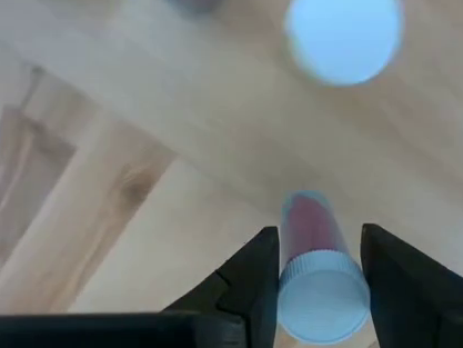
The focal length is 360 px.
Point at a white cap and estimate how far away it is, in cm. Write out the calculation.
Position in the image: (323, 294)
Endpoints: (323, 250), (323, 344)
Apparent size = 344 − 250 = 94 px
True size ≈ 2.4 cm
Distance = focal length × true size ÷ apparent size = 360 × 2.4 ÷ 94 = 9.2 cm
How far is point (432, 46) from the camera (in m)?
0.147
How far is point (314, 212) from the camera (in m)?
0.131
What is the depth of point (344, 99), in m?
0.150
